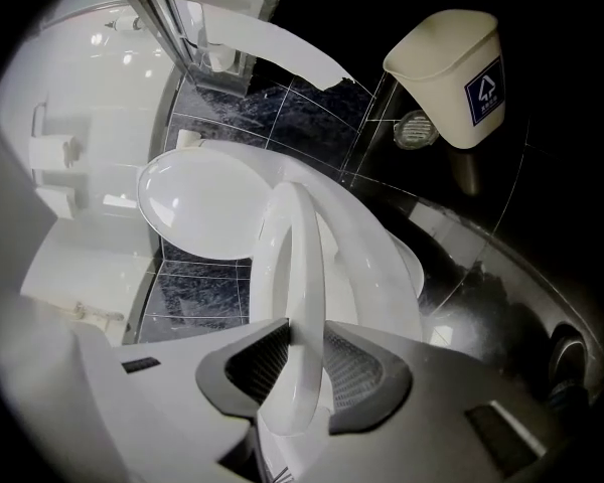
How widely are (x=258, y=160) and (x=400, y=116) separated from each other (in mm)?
640

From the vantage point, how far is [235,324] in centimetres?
56.6

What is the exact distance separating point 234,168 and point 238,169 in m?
0.011

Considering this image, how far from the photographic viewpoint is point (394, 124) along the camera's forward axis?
50.8 cm

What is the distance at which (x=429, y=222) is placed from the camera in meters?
0.413

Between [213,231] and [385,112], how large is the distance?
0.909 meters

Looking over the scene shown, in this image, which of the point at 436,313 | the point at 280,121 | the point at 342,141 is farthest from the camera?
the point at 342,141

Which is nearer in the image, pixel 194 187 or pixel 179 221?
pixel 194 187

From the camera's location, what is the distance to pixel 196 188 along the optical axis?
1.256ft

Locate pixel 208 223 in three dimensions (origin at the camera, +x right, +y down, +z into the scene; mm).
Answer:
(-299, -57, 445)

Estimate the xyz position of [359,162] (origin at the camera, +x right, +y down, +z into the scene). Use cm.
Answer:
(28.7, -39.7, 68.0)

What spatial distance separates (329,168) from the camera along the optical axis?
74.8 centimetres

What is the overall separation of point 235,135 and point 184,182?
30.4 centimetres

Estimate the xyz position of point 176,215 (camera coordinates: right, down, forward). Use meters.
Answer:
(-0.404, -0.083, 0.408)

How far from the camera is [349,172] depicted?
28.92 inches

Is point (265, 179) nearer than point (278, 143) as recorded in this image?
Yes

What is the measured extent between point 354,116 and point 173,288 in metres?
1.212

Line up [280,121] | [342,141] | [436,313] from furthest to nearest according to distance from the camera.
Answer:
1. [342,141]
2. [280,121]
3. [436,313]

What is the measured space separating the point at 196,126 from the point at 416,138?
0.845 meters

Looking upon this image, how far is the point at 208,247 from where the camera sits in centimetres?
48.1

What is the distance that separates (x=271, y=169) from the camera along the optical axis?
1.413 feet

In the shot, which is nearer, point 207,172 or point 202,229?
point 207,172

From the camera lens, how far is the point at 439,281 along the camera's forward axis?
0.371m
